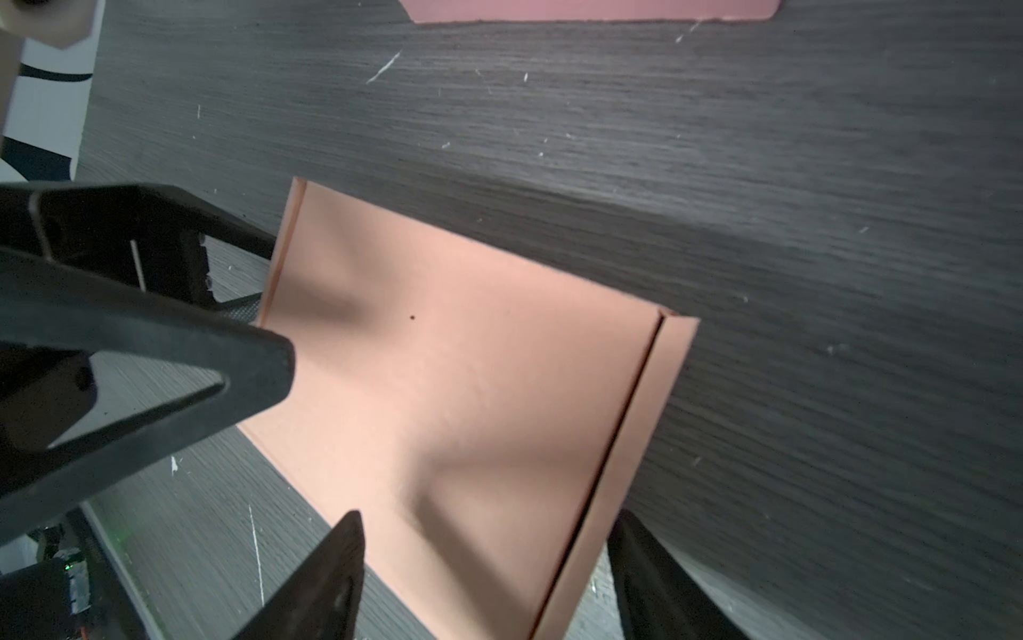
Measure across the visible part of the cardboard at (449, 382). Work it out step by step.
Actual size ≈ 9.8 cm
Endpoints: (381, 577), (496, 249)
Apparent size = √((496 − 381)² + (577 − 249)²) = 348 px
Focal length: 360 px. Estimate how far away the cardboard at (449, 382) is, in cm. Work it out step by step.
Distance = focal length × actual size / apparent size = 360 × 9.8 / 348 = 10.1 cm
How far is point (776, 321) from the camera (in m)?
0.11
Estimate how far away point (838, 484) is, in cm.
9.8
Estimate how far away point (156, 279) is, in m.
0.16
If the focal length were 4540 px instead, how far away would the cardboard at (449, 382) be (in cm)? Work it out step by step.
Distance = focal length × actual size / apparent size = 4540 × 9.8 / 348 = 127.9 cm
